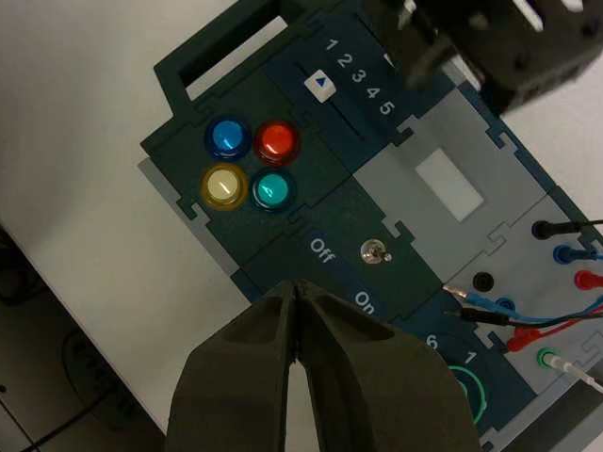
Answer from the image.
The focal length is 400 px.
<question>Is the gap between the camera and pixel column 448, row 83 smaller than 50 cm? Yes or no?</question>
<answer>yes</answer>
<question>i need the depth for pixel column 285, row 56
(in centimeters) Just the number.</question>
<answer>27.9</answer>
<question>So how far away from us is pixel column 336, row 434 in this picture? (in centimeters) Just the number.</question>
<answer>10.0</answer>
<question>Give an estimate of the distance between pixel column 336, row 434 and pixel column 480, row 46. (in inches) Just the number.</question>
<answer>5.5</answer>
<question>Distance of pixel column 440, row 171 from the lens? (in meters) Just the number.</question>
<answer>0.287</answer>
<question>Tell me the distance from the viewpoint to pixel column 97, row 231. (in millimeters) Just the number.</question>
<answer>340</answer>
